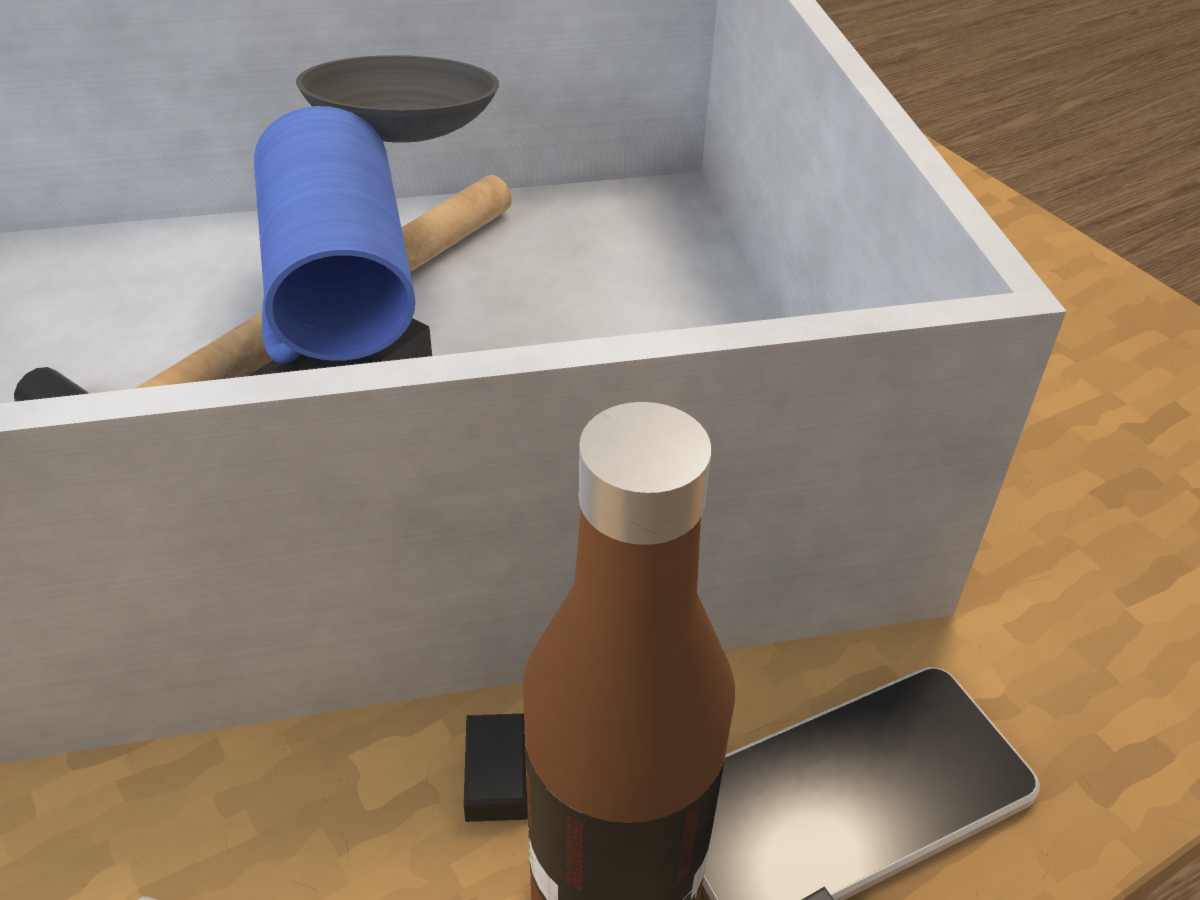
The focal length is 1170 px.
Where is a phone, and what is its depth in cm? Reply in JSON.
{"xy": [861, 792], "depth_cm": 45.1}
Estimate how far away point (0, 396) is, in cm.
61.3
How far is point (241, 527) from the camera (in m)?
0.400
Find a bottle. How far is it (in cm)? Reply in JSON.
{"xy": [629, 676], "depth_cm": 29.5}
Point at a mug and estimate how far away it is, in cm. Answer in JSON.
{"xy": [326, 215], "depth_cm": 50.8}
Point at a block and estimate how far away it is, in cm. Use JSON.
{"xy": [495, 768], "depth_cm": 44.7}
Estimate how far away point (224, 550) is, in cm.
40.6
